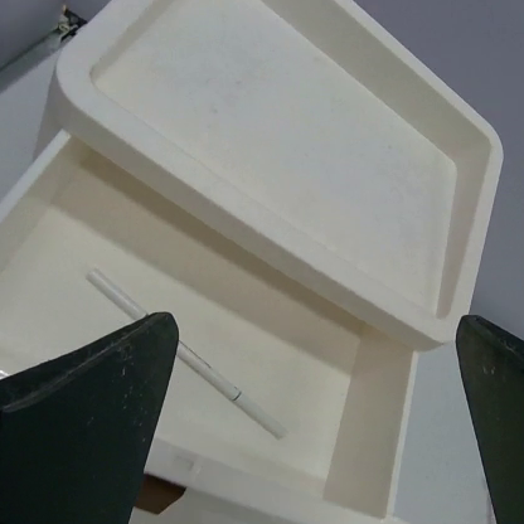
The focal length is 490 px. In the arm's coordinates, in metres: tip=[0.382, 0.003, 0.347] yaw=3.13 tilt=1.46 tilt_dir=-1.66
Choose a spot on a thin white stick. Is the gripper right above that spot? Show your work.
Thin white stick: at (97, 279)
Going straight down, the gripper lands at: (203, 397)
Gap right in the image ≈ -0.047 m
Gap up in the image ≈ 0.079 m
Image right, in the arm's axes = (cos(yaw), sin(yaw)) = (cos(3.13), sin(3.13)) = (-1.000, 0.012)
Image up, in the arm's axes = (-sin(yaw), cos(yaw)) = (-0.012, -1.000)
Move = gap right × image right + gap up × image up = -0.047 × (-1.000, 0.012) + 0.079 × (-0.012, -1.000) = (0.046, -0.080) m
Target = tip + move = (0.382, 0.003) + (0.046, -0.080) = (0.428, -0.077) m
Length of the move = √(0.046² + (-0.080)²) = 0.092 m
Lined up (within 0.02 m)? 0.092 ≥ 0.02, so no
